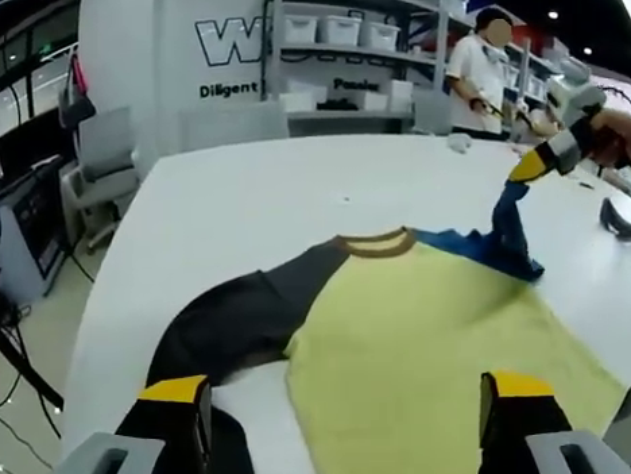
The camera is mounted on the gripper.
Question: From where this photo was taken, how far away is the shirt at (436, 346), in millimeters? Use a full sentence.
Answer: The shirt at (436, 346) appears at a camera distance of 270 millimeters.

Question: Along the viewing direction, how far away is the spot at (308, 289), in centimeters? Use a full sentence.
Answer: Measured from the camera, the spot at (308, 289) is 35.1 centimeters away.

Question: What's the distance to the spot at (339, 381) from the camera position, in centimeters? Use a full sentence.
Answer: From the lens, the spot at (339, 381) is about 24.0 centimeters away.

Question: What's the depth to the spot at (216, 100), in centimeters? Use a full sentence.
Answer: The estimated depth of the spot at (216, 100) from the camera is 231.9 centimeters.

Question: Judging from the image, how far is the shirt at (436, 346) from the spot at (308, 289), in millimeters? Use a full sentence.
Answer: Between the shirt at (436, 346) and the spot at (308, 289), the distance is 167 millimeters.

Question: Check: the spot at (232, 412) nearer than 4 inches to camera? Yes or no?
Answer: No.

